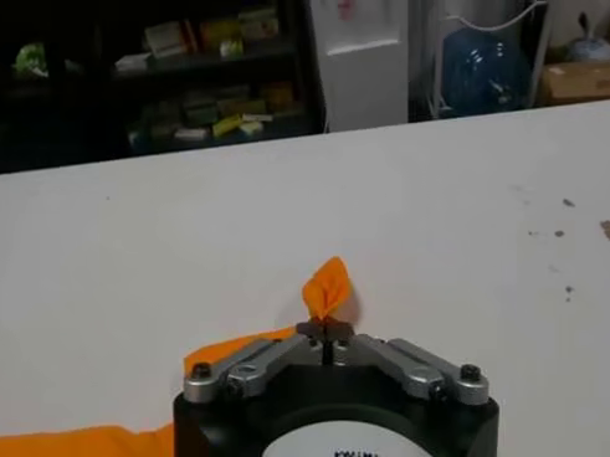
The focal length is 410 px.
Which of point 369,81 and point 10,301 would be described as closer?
point 10,301

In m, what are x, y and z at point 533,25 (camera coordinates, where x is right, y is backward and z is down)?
(0.772, -1.368, -0.685)

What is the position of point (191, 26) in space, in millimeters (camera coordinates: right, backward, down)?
(-440, -1576, -785)

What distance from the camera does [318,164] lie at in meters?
0.362

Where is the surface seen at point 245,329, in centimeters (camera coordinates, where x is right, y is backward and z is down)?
(-3.7, -25.5, 6.3)

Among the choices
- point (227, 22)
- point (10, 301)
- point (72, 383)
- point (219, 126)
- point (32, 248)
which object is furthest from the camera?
point (219, 126)

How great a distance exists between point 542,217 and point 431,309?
0.107 m

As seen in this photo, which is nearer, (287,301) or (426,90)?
(287,301)

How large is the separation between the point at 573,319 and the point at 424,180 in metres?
0.144

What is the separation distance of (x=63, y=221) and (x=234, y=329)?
0.222m

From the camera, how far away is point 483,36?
55.43 inches

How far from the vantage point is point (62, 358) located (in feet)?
0.866

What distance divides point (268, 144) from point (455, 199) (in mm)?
187

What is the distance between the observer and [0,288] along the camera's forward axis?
1.061 ft

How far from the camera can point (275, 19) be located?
151.2 centimetres

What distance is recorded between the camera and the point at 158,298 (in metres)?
0.286

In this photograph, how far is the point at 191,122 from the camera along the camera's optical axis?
5.766 feet

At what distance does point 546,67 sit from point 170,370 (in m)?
1.590

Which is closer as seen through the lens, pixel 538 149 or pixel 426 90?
pixel 538 149

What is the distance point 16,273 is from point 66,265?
0.045 m

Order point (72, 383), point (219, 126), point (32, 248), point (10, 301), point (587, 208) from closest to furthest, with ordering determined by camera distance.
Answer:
point (72, 383)
point (587, 208)
point (10, 301)
point (32, 248)
point (219, 126)

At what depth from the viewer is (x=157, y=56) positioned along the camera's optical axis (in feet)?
5.245

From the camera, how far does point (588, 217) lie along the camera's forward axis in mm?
267
